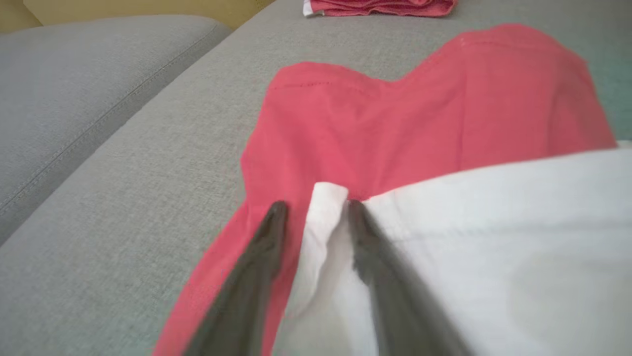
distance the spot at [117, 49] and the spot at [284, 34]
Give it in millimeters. 333
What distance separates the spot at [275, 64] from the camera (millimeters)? 212
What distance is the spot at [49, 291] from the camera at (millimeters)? 116
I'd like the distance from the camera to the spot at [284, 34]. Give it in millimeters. 252
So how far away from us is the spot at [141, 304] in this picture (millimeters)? 103
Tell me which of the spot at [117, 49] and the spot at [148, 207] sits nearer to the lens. spot at [148, 207]
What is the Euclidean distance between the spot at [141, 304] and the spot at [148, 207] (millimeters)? 56
